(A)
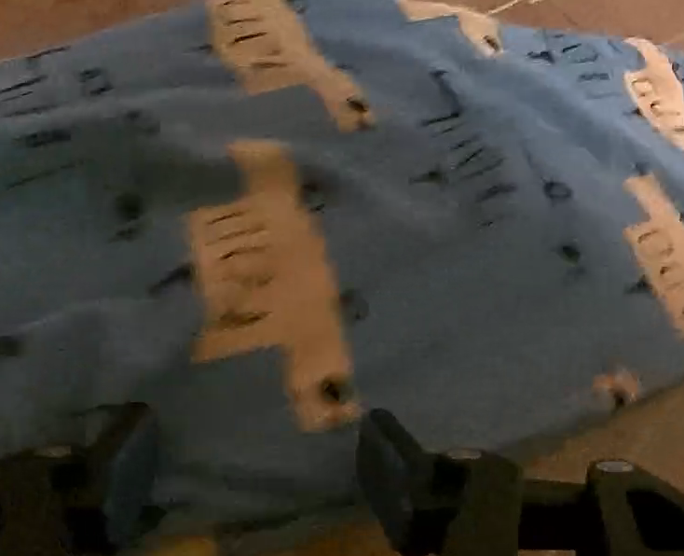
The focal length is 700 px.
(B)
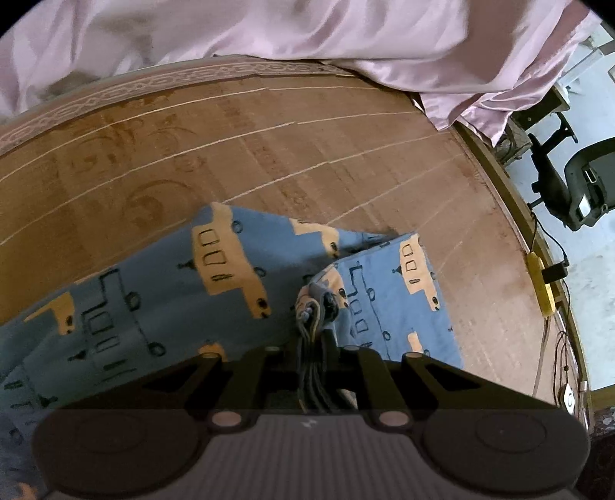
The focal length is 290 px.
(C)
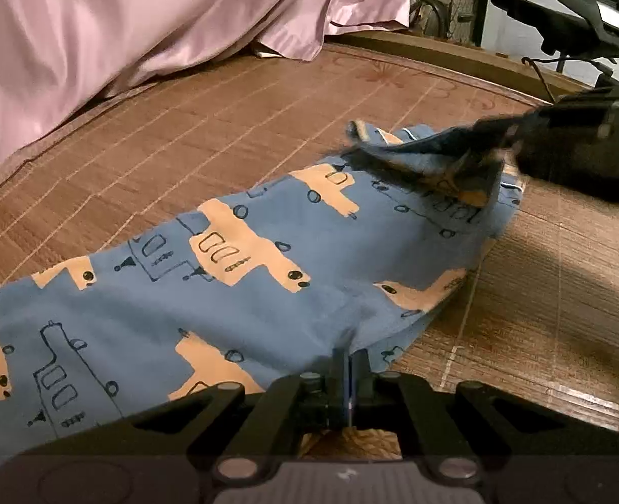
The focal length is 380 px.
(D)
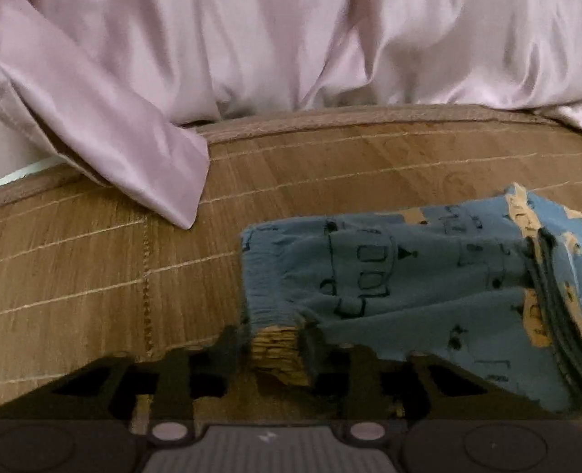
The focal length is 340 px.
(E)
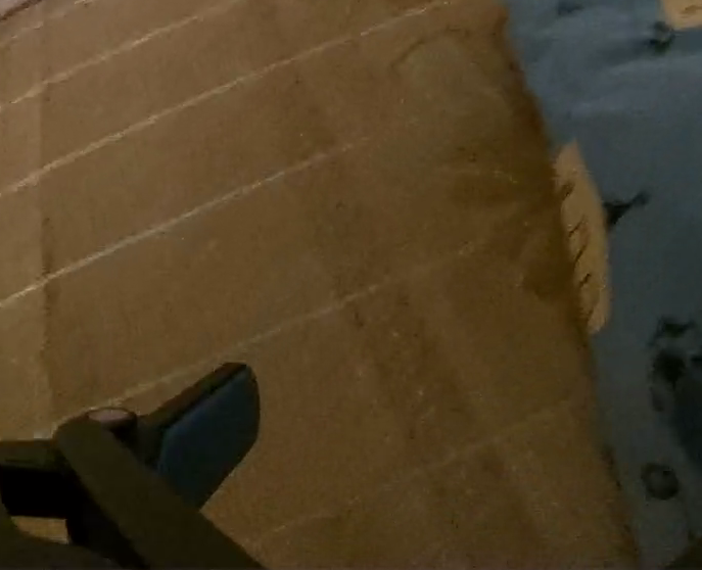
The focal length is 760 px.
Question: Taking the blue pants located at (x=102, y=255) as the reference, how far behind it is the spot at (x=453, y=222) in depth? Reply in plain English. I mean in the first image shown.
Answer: The additional distance from the camera to the spot at (x=453, y=222), beyond the blue pants located at (x=102, y=255), is 0.043 m.

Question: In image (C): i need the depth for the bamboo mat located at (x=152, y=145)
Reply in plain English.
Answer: Along the camera's viewing axis, the bamboo mat located at (x=152, y=145) is 0.333 m out.

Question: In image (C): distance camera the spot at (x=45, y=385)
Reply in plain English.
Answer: The spot at (x=45, y=385) appears at a camera distance of 0.152 m.

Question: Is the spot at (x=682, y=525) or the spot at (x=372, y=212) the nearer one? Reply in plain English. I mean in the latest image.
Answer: Measured from the camera, the closer of the spot at (x=682, y=525) and the spot at (x=372, y=212) is the spot at (x=682, y=525).

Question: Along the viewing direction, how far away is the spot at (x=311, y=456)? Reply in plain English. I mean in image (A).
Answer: From the lens, the spot at (x=311, y=456) is about 0.162 m away.

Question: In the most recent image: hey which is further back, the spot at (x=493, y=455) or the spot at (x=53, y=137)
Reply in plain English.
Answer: Depth comparison of the spot at (x=493, y=455) and the spot at (x=53, y=137): the farther is the spot at (x=53, y=137).

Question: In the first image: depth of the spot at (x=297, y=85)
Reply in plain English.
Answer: The z-distance from the camera to the spot at (x=297, y=85) is 0.240 m.

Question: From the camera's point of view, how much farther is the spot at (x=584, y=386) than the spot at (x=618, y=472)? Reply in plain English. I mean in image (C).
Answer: Compared with the spot at (x=618, y=472), the spot at (x=584, y=386) is farther from the lens by 0.113 m.

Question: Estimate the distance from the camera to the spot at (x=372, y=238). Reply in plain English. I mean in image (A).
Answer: The spot at (x=372, y=238) appears at a camera distance of 0.205 m.

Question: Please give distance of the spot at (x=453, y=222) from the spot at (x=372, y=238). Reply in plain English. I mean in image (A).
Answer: distance from the spot at (x=453, y=222) to the spot at (x=372, y=238) is roughly 0.031 m

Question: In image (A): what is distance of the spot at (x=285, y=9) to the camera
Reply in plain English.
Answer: The z-distance from the camera to the spot at (x=285, y=9) is 0.261 m.

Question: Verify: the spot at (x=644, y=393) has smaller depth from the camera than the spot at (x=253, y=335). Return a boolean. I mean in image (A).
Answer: false

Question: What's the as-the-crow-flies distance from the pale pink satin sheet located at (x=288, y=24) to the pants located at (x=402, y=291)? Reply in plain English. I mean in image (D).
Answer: The distance separating the pale pink satin sheet located at (x=288, y=24) and the pants located at (x=402, y=291) is roughly 0.322 m.

